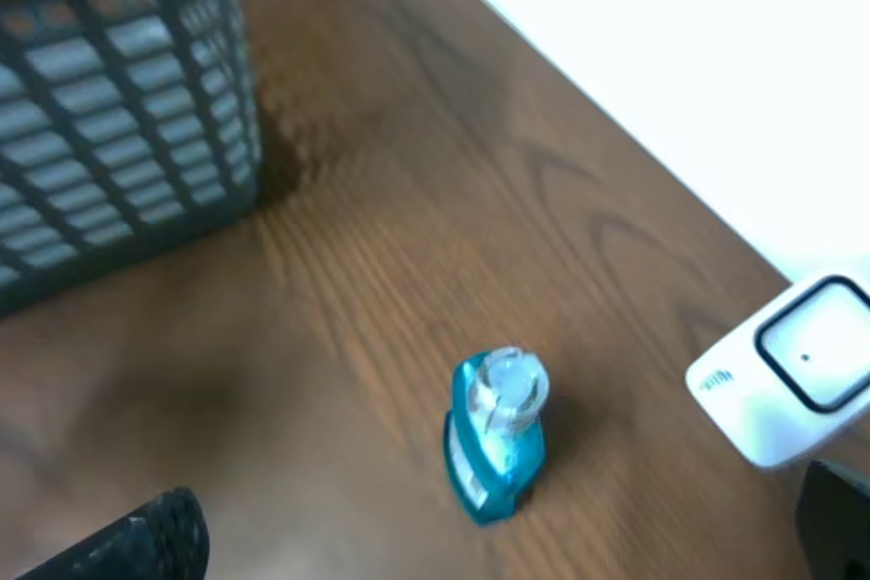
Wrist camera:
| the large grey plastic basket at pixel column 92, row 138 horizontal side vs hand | Left |
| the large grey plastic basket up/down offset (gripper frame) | 1.1 inches up |
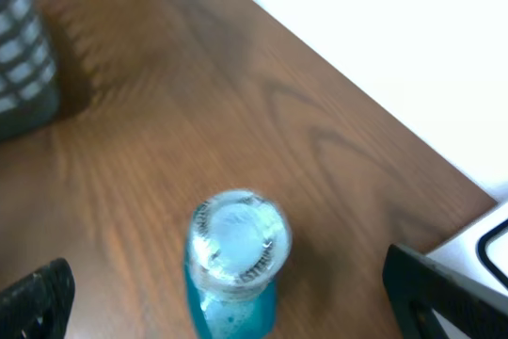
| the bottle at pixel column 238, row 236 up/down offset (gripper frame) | 0.5 inches up |
